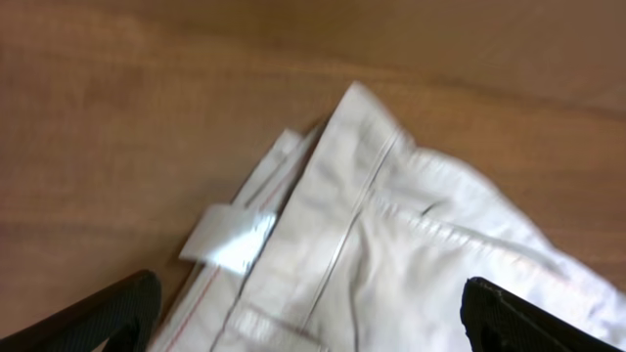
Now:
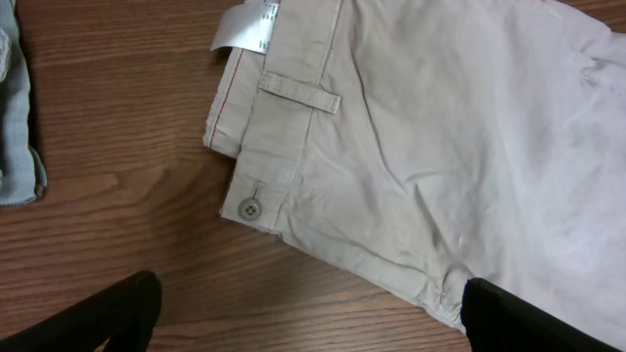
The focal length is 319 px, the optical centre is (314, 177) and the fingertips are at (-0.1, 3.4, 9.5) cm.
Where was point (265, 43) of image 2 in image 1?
[249, 262]
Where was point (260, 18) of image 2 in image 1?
[251, 230]
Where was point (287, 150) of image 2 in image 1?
out of view
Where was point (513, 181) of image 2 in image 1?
out of view
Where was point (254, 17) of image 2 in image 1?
[244, 228]
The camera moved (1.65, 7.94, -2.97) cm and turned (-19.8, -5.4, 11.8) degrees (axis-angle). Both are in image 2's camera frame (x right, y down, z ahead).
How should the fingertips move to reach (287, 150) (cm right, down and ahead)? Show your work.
Same point in image 1: out of view, so can't triangulate
Estimated depth ≈ 24.5 cm
Right of the camera = (x - centre x) × depth / focal length = (287 - 314) × 24.5 / 319 = -2.1 cm
Down from the camera = (y - centre y) × depth / focal length = (150 - 177) × 24.5 / 319 = -2.1 cm
From the fingertips = (right, down, depth) - fingertips = (-2.1, -2.1, 24.5) - (-0.1, 3.4, 9.5) = (-2.0, -5.5, 15.0) cm
Between the fingers? no
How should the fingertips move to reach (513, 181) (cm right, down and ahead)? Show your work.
Same point in image 1: out of view, so can't triangulate
Estimated depth ≈ 26.3 cm
Right of the camera ≈ 16.6 cm
Down from the camera ≈ 0.4 cm
From the fingertips = (right, down, depth) - fingertips = (16.6, 0.4, 26.3) - (-0.1, 3.4, 9.5) = (16.7, -3.0, 16.8) cm
Between the fingers? no
